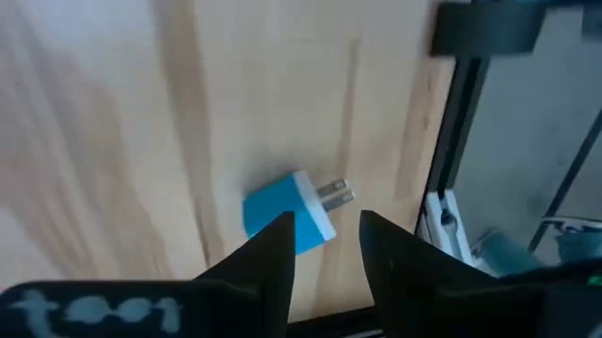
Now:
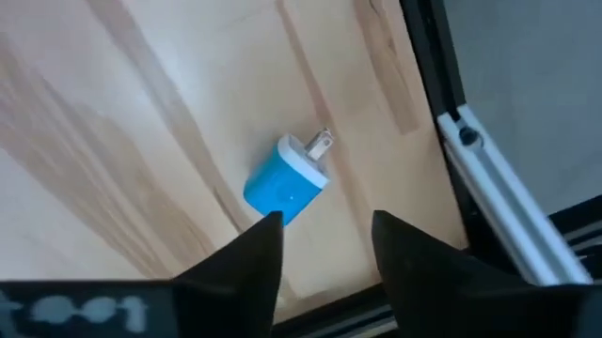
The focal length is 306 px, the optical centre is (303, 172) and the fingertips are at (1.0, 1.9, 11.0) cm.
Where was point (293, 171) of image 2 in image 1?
[303, 207]
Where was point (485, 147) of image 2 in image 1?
[457, 233]
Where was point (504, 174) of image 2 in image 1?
[465, 260]
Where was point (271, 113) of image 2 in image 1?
[295, 144]
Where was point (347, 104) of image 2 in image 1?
[366, 159]
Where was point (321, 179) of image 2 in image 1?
[329, 230]
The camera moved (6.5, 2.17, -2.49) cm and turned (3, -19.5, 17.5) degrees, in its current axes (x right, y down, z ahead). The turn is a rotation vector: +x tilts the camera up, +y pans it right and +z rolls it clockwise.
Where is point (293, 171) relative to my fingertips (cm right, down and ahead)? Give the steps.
Same point in image 1: (303, 207)
Lens distortion: small
Corrected for the turn = (303, 207) rotated by (-3, 19.5, -17.5) degrees = (424, 208)
Parallax in x = 424 - 293 = 131 px
Pixels from centre = 424 - 303 = 121 px
Depth = (focal length * move right - pixels from centre * move ahead) / parallax = (306 * 6.5 - 121 * (-2.49)) / 131 = (1989 - (-301.29)) / 131 = 2290.29 / 131 = 17.5 cm
Right of the camera = (x - centre x) * depth / focal length = (293 - 303) * 17.5 / 306 = -0.6 cm
Down from the camera = (y - centre y) * depth / focal length = (171 - 172) * 17.5 / 306 = -0.1 cm
From the fingertips = (right, down, depth) - fingertips = (-0.6, -0.1, 17.5) - (1.0, 1.9, 11.0) = (-1.6, -2.0, 6.5) cm
Between the fingers? no
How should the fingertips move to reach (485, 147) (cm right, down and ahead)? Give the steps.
Same point in image 1: (457, 233)
Lens distortion: small
Corrected for the turn = (457, 233) rotated by (-3, 19.5, -17.5) degrees = (643, 187)
Parallax in x = 643 - 485 = 158 px
Pixels from centre = 643 - 303 = 340 px
Depth = (focal length * move right - pixels from centre * move ahead) / parallax = (306 * 6.5 - 340 * (-2.49)) / 158 = (1989 - (-846.6)) / 158 = 2835.6 / 158 = 17.9 cm
Right of the camera: about 10.8 cm
Down from the camera: about -1.4 cm
From the fingertips = (right, down, depth) - fingertips = (10.8, -1.4, 17.9) - (1.0, 1.9, 11.0) = (9.8, -3.3, 6.9) cm
Between the fingers? no
